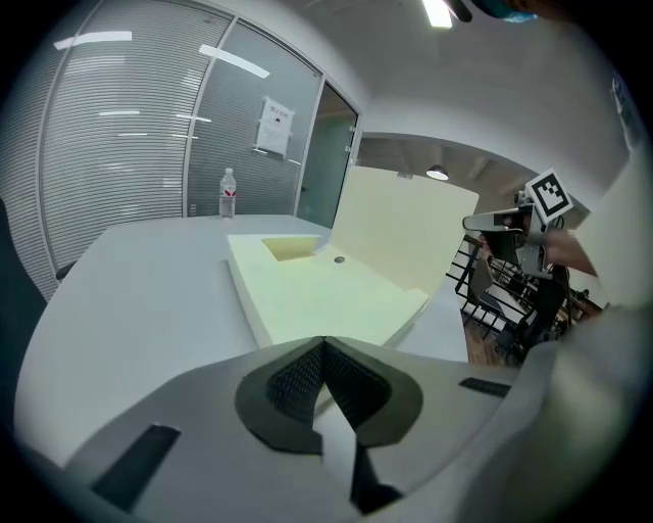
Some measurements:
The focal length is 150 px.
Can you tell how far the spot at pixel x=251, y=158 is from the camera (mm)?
The spot at pixel x=251, y=158 sits about 1071 mm away.
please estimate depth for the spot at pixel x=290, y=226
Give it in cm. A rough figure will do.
That's 73 cm.
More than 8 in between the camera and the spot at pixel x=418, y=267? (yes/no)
yes
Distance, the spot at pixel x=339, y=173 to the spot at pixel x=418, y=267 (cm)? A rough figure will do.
They're about 230 cm apart.
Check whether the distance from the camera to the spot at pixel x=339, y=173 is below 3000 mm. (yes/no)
yes
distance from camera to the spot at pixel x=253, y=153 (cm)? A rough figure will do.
It's 106 cm away.
